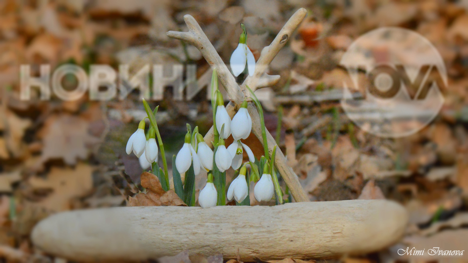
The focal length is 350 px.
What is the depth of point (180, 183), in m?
0.274
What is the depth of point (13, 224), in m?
0.185
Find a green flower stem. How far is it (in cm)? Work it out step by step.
Location: (216, 134)
Opposite edges: (213, 69), (220, 205)
Apparent size = √((220 − 213)² + (205 − 69)²) = 136 px
True size ≈ 10.2 cm
Depth = focal length × true size ÷ apparent size = 350 × 10.2 ÷ 136 = 26.2 cm
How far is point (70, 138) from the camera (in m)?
0.192
